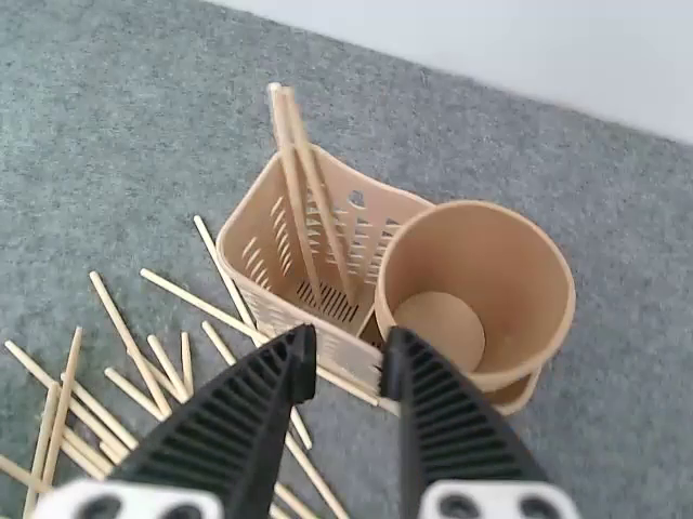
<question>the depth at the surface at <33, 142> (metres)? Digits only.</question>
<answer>0.392</answer>
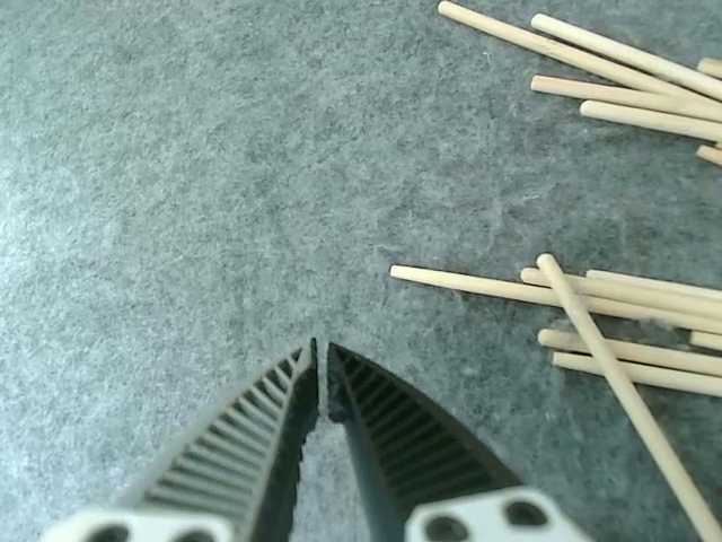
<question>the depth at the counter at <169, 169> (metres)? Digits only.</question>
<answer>0.239</answer>
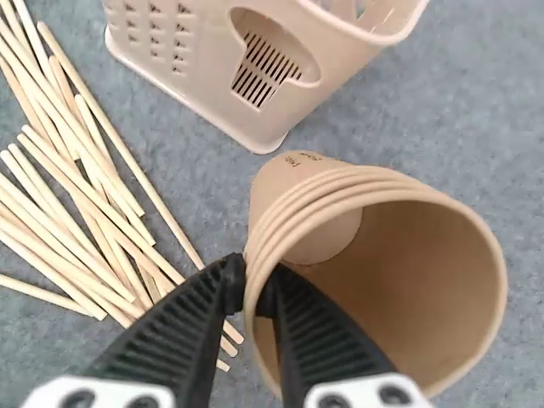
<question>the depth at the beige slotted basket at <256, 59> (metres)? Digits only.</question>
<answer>0.261</answer>
